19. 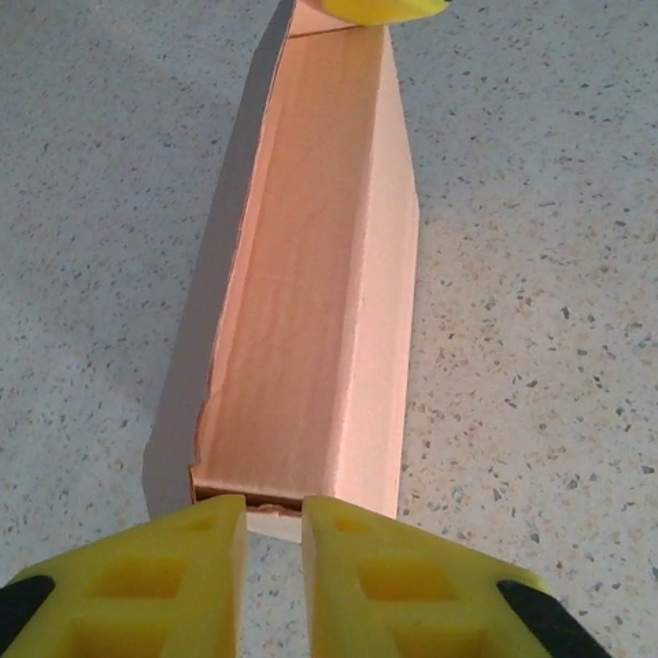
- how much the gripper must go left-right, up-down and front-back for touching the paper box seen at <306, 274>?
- 0.7cm to the right; 2.6cm up; 5.2cm forward
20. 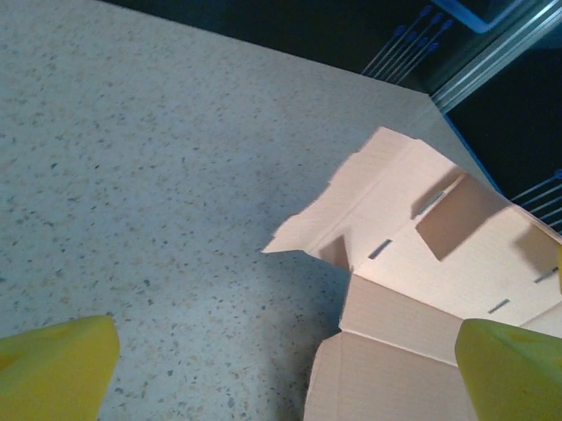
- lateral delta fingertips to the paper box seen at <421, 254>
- 9.4cm to the right
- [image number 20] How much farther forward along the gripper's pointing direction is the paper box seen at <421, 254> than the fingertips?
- 13.0cm
